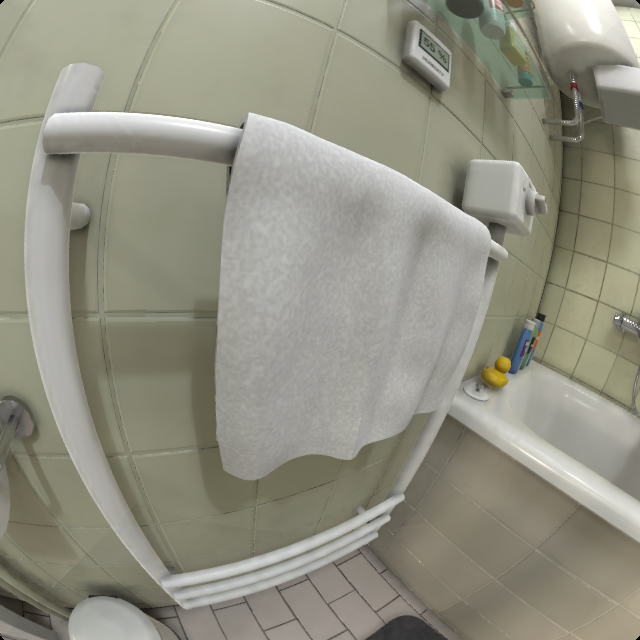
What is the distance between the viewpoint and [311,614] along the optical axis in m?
0.427

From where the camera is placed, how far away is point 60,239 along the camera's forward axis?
0.084m

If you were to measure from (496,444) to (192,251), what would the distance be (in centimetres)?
54.5

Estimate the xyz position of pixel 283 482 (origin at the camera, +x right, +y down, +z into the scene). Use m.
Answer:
(-0.053, 0.235, 0.342)

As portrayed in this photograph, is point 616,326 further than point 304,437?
Yes

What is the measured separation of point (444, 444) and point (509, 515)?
227 millimetres

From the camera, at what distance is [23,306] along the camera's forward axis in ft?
0.383

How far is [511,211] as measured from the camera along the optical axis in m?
0.244

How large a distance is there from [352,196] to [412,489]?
691 mm

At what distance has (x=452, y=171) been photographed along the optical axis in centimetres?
30.4

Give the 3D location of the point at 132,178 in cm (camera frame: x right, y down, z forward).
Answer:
(-13.2, -9.9, 14.0)

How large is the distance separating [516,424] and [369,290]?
475 mm

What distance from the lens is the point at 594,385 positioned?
61.1 cm

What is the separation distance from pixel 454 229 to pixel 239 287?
0.568 ft

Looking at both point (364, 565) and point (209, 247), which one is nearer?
point (209, 247)

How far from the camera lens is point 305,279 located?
13.8 cm

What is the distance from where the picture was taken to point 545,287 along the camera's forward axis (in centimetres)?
80.0

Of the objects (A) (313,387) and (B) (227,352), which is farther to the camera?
(A) (313,387)

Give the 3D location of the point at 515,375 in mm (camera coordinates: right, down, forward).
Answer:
(581, 165, 649)

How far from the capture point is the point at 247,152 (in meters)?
0.098

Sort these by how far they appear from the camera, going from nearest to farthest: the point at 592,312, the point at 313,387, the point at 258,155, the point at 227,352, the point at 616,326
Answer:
the point at 258,155
the point at 227,352
the point at 313,387
the point at 616,326
the point at 592,312

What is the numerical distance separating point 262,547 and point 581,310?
122.0cm

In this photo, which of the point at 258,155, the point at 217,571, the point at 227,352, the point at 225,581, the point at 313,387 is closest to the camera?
the point at 258,155
